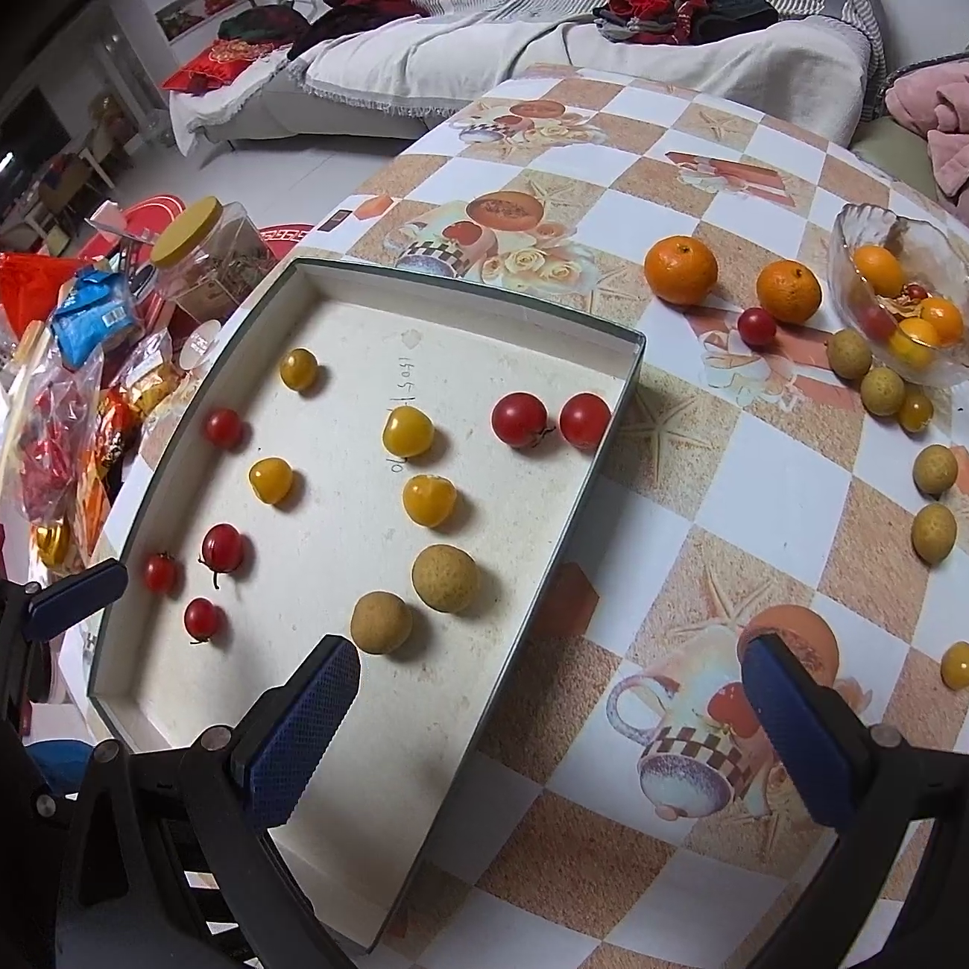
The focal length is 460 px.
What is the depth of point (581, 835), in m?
0.156
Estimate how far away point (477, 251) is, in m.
0.244
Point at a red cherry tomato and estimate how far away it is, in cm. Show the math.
Pixel: (521, 415)
Edge pixels: (500, 400), (539, 439)
Size in pixels = √((539 - 500)² + (439 - 400)²) = 55 px
Physical size ≈ 2.3 cm
Depth = focal length · physical size / size in pixels = 460 · 2.3 / 55 = 19.2 cm
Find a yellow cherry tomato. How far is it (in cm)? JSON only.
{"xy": [409, 432], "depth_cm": 18.6}
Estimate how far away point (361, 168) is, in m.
1.140
